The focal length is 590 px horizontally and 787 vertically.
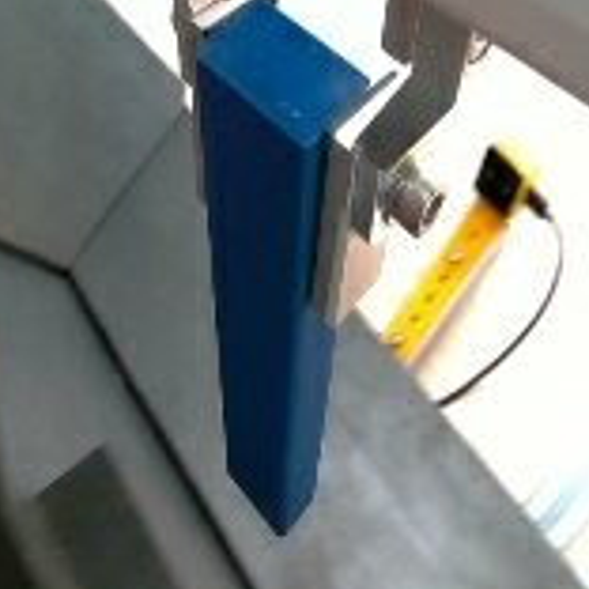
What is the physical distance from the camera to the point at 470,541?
43.5 cm

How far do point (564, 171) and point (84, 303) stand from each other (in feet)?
1.505

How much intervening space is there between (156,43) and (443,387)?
535mm

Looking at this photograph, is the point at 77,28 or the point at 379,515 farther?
the point at 77,28

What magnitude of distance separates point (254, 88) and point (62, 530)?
0.731 ft

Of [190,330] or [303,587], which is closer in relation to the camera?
[303,587]

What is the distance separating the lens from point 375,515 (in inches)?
17.01

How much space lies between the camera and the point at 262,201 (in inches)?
5.25

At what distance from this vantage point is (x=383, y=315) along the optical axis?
2.048ft

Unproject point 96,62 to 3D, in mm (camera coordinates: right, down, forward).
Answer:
(-183, -161, 543)

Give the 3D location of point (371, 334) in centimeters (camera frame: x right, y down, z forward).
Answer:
(6.7, 2.7, 52.8)

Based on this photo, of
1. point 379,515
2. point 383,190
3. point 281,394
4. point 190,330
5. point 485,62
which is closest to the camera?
point 383,190

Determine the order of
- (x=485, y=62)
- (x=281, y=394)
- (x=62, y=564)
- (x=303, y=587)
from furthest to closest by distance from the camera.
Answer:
(x=485, y=62) > (x=303, y=587) > (x=62, y=564) > (x=281, y=394)

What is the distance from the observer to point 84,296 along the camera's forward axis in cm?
50.1

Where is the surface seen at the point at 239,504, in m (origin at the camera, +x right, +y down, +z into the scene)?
(-0.039, 0.113, 0.416)

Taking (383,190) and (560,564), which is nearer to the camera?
(383,190)

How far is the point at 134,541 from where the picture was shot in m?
0.279

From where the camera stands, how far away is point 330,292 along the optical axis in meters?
0.133

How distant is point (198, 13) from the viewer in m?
0.130

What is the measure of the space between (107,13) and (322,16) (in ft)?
0.841

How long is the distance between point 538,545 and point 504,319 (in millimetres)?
191

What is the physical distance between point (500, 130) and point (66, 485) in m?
0.496

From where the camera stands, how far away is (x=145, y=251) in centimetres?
53.3
